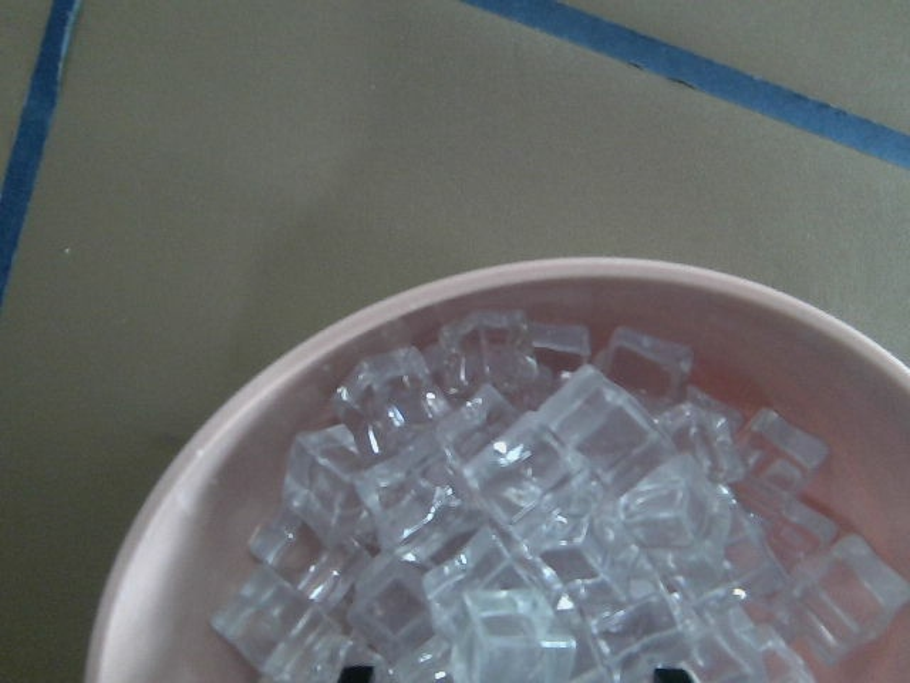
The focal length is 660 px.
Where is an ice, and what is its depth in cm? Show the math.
Position in the image: (514, 641)
Opposite edges: (458, 636), (570, 636)
Span in pixels = 570 − 458 = 112 px
Real span ≈ 2.6 cm
Distance from the camera = focal length × real span / span in pixels = 660 × 2.6 / 112 = 15.3 cm
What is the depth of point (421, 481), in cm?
16.4
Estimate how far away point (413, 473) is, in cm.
16.5
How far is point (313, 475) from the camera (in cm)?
17.6
